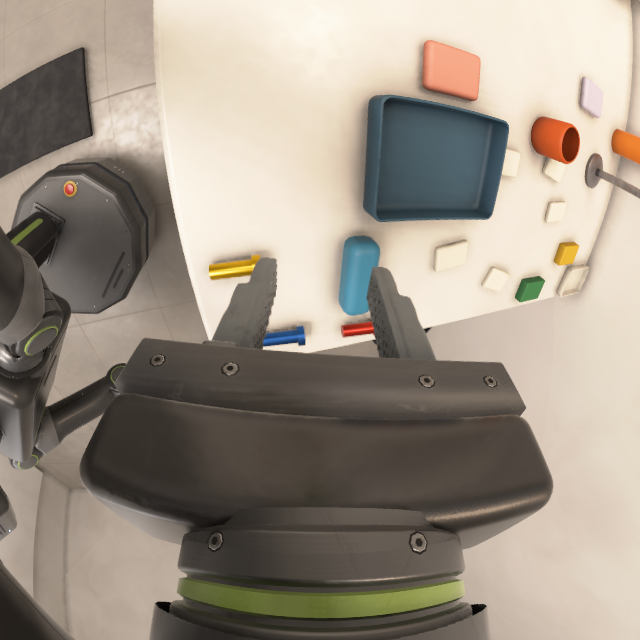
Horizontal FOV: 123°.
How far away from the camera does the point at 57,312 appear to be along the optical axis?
0.295m

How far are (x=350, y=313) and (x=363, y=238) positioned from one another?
0.274 ft

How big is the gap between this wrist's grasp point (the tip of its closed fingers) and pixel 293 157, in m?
0.142

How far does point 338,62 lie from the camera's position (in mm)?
186

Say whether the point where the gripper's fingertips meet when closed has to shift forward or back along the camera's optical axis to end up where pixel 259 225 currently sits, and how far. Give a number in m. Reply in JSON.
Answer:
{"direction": "forward", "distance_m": 0.105}

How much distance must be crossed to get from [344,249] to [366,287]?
0.149ft

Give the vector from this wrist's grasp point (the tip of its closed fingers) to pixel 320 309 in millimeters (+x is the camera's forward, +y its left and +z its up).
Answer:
(190, 1, -11)

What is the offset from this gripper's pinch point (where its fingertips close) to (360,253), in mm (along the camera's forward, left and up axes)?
(116, -37, 41)

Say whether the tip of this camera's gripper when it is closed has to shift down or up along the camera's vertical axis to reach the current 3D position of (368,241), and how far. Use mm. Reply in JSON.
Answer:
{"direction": "up", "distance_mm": 54}

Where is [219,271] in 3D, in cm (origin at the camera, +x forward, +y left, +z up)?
(26.8, 9.5, 4.6)

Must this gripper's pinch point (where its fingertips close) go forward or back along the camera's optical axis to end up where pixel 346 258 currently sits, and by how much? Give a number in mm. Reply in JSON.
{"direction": "forward", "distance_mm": 129}

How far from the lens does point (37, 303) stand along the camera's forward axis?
232 mm

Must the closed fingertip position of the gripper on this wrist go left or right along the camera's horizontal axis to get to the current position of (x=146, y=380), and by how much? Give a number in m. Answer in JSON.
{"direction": "left", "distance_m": 0.045}

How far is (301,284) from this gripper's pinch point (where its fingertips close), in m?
0.163

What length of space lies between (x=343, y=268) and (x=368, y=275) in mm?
27

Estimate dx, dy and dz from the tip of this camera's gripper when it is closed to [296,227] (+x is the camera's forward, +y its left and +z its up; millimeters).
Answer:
(117, 25, 67)

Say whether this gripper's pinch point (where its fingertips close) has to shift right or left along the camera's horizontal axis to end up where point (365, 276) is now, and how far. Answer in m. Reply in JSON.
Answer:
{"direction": "right", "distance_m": 0.044}

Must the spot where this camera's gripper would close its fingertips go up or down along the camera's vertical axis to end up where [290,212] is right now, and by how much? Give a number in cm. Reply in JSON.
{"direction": "up", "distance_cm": 7.8}

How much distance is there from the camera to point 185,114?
18.4 centimetres

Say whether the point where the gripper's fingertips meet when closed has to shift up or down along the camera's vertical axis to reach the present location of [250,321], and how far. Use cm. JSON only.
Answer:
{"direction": "down", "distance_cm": 2.4}
